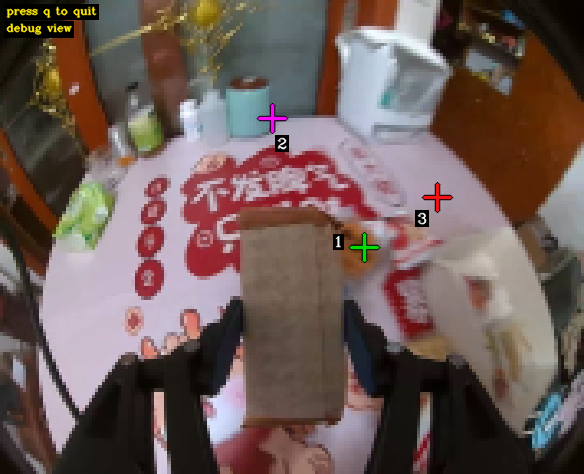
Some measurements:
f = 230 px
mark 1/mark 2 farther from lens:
mark 2
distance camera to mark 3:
42.4 cm
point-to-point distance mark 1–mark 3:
29.6 cm
